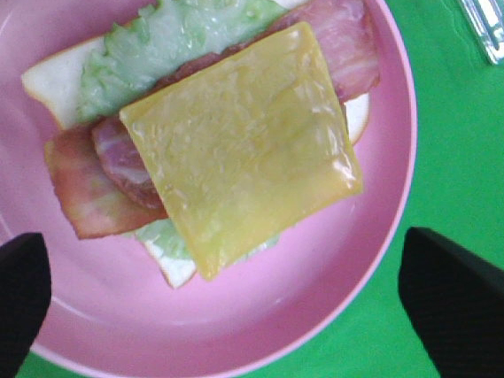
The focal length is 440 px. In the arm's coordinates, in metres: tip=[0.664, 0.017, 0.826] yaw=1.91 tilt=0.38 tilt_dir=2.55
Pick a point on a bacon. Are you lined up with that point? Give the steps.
Bacon: at (97, 210)
Going straight down, the gripper lands at: (185, 214)
Gap right in the picture ≈ -0.031 m
Gap up in the picture ≈ 0.000 m
Picture right, in the arm's axes = (cos(yaw), sin(yaw)) = (cos(1.91), sin(1.91)) = (-0.333, 0.943)
Picture up, in the arm's axes = (-sin(yaw), cos(yaw)) = (-0.943, -0.333)
Move = gap right × picture right + gap up × picture up = -0.031 × (-0.333, 0.943) + 0.000 × (-0.943, -0.333) = (0.010, -0.029) m
Goal = tip + move = (0.664, 0.017) + (0.010, -0.029) = (0.674, -0.012) m
Length of the move = √(0.010² + (-0.029)²) = 0.031 m
Lined up (within 0.02 m)? 0.031 ≥ 0.02, so no
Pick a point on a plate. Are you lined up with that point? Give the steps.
Plate: at (20, 6)
Going straight down, the gripper lands at: (185, 214)
Gap right in the picture ≈ -0.056 m
Gap up in the picture ≈ 0.076 m
Picture right, in the arm's axes = (cos(yaw), sin(yaw)) = (cos(1.91), sin(1.91)) = (-0.333, 0.943)
Picture up, in the arm's axes = (-sin(yaw), cos(yaw)) = (-0.943, -0.333)
Move = gap right × picture right + gap up × picture up = -0.056 × (-0.333, 0.943) + 0.076 × (-0.943, -0.333) = (-0.053, -0.078) m
Goal = tip + move = (0.664, 0.017) + (-0.053, -0.078) = (0.611, -0.061) m
Length of the move = √((-0.053)² + (-0.078)²) = 0.094 m
Lined up (within 0.02 m)? 0.094 ≥ 0.02, so no
